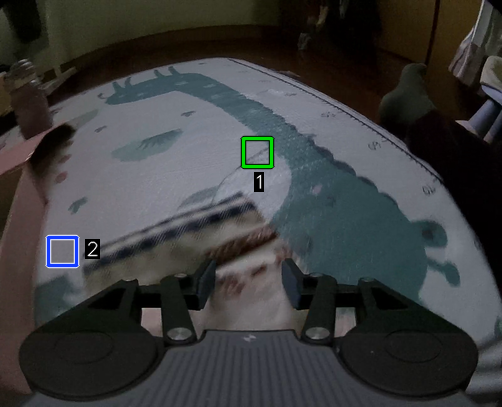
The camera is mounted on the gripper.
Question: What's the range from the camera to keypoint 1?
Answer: Maybe 0.277 meters.

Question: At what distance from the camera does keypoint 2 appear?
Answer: 0.174 meters, roughly.

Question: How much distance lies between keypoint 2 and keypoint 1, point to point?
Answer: Roughly 0.244 meters in a straight line.

